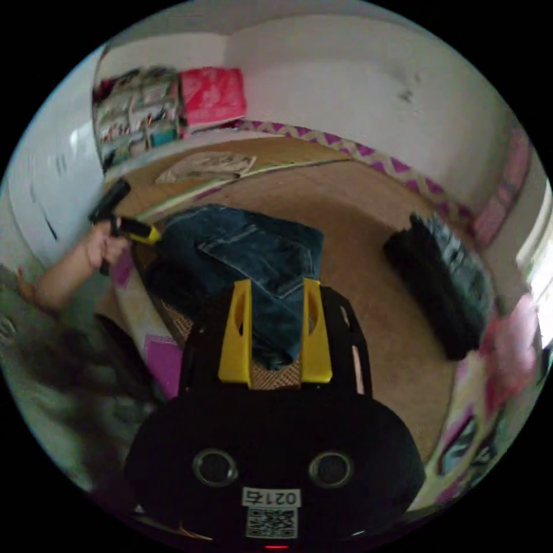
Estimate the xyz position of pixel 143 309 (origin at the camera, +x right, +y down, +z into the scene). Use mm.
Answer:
(-279, 54, 268)

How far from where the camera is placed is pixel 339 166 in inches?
35.56

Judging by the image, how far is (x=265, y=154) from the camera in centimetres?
85.5

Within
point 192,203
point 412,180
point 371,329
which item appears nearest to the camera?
point 371,329

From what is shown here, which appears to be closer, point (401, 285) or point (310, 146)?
point (401, 285)

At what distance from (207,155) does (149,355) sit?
36.71 inches

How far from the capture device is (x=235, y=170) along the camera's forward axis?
55.8 centimetres

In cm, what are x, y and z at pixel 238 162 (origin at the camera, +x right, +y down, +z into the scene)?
(-18.2, -52.4, 59.6)

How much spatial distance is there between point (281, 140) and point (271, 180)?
1.091 m

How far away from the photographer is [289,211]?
1.618ft

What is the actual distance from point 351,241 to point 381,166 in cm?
137.8

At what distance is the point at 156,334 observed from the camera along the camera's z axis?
0.815ft

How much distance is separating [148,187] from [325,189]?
2.568 feet

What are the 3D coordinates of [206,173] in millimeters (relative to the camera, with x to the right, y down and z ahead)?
(-295, -439, 541)

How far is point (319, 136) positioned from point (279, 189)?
1.443 metres

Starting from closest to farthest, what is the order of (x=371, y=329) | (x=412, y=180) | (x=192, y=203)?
(x=371, y=329) → (x=192, y=203) → (x=412, y=180)

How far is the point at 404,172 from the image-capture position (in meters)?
1.031

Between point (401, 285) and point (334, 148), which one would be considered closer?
point (401, 285)

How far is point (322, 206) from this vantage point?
0.544 m

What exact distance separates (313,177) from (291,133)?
4.593 feet

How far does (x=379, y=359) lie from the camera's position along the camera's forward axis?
0.252m

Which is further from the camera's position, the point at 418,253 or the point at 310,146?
the point at 310,146

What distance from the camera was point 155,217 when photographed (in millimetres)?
404
